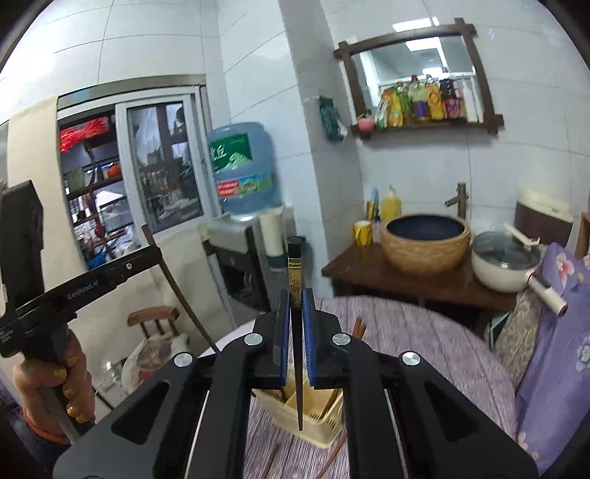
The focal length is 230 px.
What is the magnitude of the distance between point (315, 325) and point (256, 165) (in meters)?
0.871

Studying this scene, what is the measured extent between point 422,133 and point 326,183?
1.752 ft

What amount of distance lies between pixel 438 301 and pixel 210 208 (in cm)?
110.4

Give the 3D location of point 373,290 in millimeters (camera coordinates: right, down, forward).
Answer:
(307, 207, 842)

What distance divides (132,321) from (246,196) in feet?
2.393

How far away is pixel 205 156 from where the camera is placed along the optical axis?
1.046 meters

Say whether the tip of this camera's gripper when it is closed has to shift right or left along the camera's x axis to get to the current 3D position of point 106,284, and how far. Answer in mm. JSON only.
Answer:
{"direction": "left", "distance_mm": 120}

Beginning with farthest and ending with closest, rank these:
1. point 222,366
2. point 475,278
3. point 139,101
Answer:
point 139,101
point 475,278
point 222,366

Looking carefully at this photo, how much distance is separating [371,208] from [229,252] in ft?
2.399

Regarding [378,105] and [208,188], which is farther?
[208,188]

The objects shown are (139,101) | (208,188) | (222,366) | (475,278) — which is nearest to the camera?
(222,366)

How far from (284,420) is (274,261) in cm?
63.9

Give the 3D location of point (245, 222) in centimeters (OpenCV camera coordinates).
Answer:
(-20.0, -6.0, 88.3)

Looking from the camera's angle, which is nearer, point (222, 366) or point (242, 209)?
point (222, 366)

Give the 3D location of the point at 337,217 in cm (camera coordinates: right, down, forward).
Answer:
(18.9, -9.4, 101.7)

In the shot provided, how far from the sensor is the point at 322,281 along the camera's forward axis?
3.505 feet

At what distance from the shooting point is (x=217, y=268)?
1.118m

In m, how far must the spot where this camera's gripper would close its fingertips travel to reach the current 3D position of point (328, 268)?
0.832

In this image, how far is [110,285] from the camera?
107 millimetres

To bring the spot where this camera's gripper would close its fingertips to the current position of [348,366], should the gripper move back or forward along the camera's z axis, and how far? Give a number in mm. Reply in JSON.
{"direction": "back", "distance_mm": 65}

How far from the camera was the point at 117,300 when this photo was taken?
2.394 ft

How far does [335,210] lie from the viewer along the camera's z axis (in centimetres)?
100.2

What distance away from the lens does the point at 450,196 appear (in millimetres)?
872

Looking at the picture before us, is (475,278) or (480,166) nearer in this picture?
(475,278)

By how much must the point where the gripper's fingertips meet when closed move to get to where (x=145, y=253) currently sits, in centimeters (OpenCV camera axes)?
(-12.9, -2.3, 3.4)

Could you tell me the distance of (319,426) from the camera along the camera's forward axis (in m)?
0.221

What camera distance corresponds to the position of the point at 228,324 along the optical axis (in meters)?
1.196
